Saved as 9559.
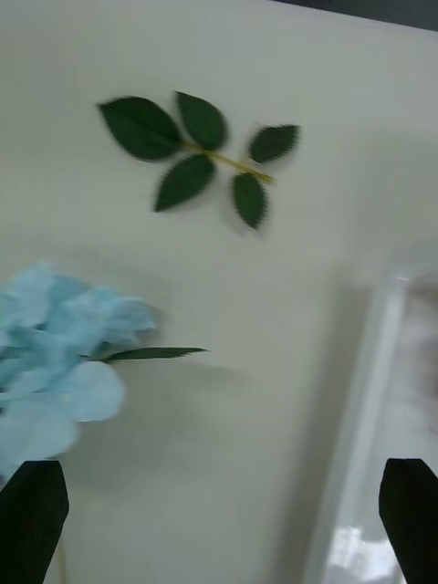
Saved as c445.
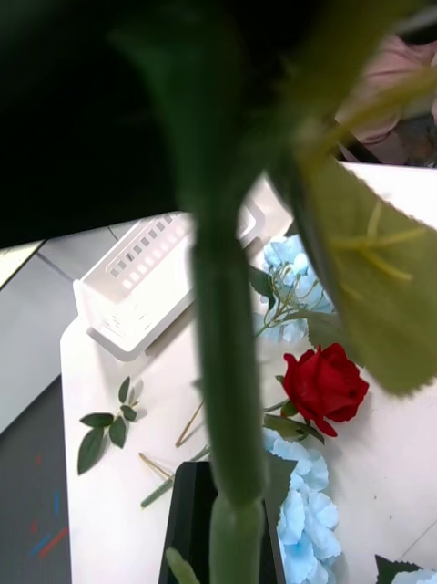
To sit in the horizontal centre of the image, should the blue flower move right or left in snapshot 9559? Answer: right
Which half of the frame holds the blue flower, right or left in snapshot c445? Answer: right
